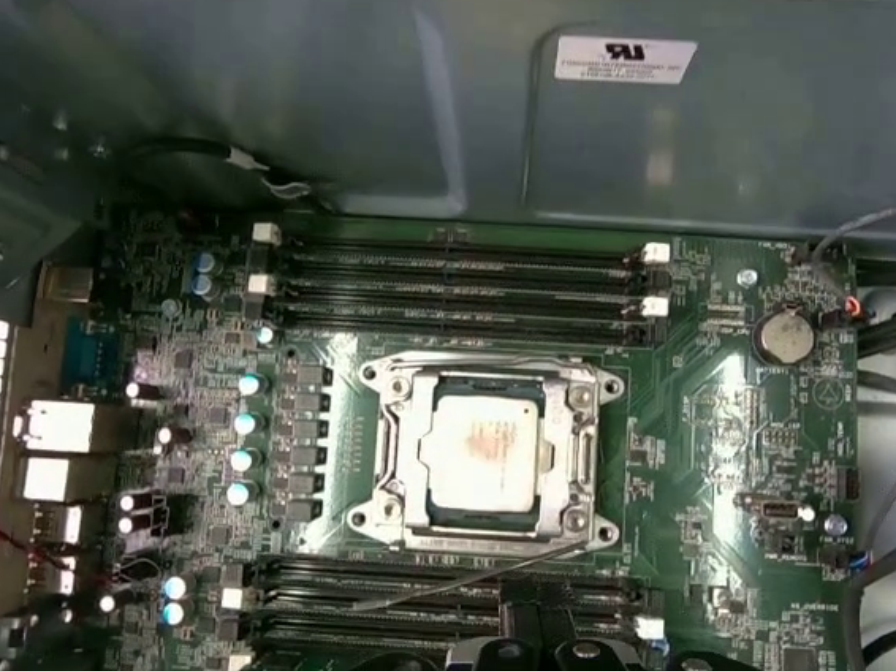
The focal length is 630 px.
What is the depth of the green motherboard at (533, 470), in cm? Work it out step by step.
Real size ≈ 28.2 cm
Opposite edges: (120, 474), (853, 467)
Size in the image = √((853 - 120)² + (474 - 467)²) = 733 px
Depth = focal length × real size / size in the image = 630 × 28.2 / 733 = 24.2 cm
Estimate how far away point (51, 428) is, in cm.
21.4
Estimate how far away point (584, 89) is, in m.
0.154
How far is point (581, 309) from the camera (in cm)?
24.2
